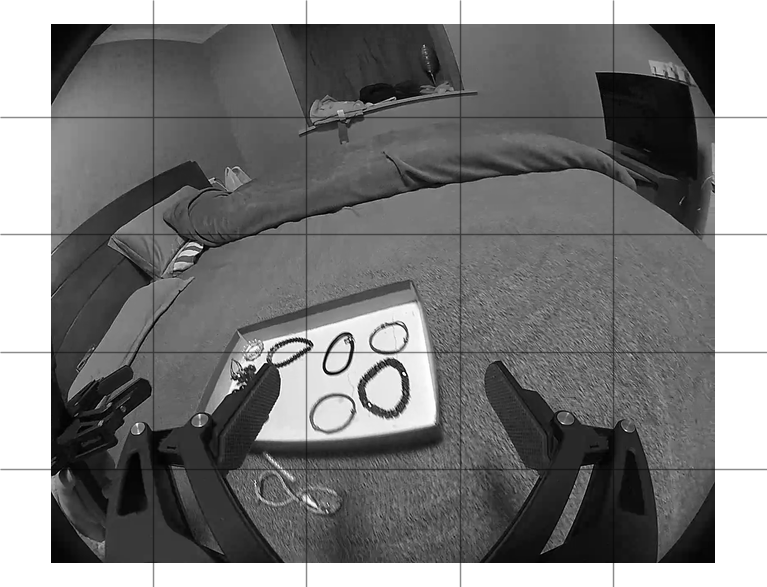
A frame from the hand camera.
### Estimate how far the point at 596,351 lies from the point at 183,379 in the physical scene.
61.4 cm

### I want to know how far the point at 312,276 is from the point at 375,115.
200.7 cm

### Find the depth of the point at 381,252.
47.1 cm

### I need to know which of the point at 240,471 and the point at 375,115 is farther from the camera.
The point at 375,115

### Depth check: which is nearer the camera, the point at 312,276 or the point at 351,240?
The point at 312,276

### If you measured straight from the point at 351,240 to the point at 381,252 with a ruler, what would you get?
11.4 cm

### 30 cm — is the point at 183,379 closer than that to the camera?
No

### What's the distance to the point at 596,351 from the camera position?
18.0 cm

